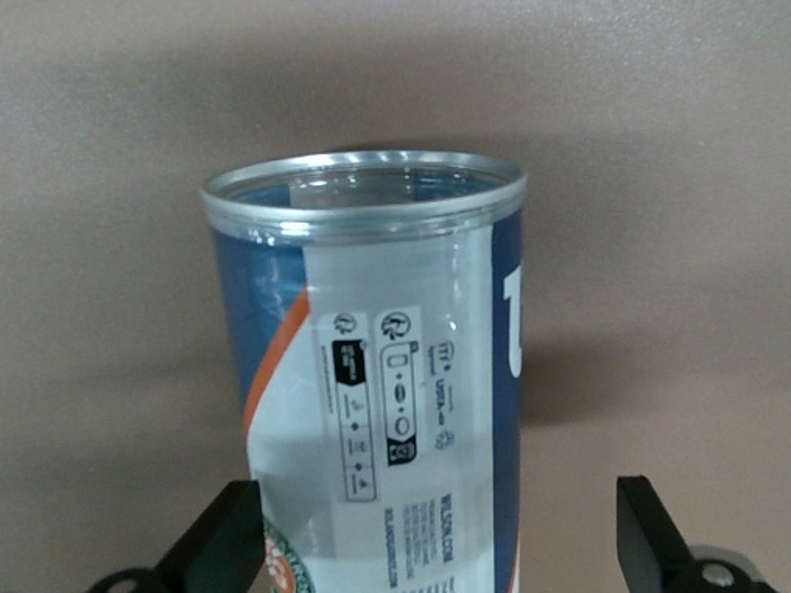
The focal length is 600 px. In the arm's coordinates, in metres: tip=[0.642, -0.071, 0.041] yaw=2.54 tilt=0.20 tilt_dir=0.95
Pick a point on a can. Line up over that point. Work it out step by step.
Can: at (374, 408)
Going straight down, the gripper lands at: (440, 487)
Offset right in the image ≈ -0.011 m
Offset up in the image ≈ 0.040 m
Image right, in the arm's axes = (cos(yaw), sin(yaw)) = (cos(2.54), sin(2.54)) = (-0.824, 0.566)
Image up, in the arm's axes = (-sin(yaw), cos(yaw)) = (-0.566, -0.824)
Move = offset right × image right + offset up × image up = -0.011 × (-0.824, 0.566) + 0.040 × (-0.566, -0.824) = (-0.014, -0.039) m
New position = tip + move = (0.642, -0.071) + (-0.014, -0.039) = (0.628, -0.110) m
Length of the move = √((-0.014)² + (-0.039)²) = 0.041 m
Lined up before moving (within 0.02 m)? 0.041 ≥ 0.02, so no
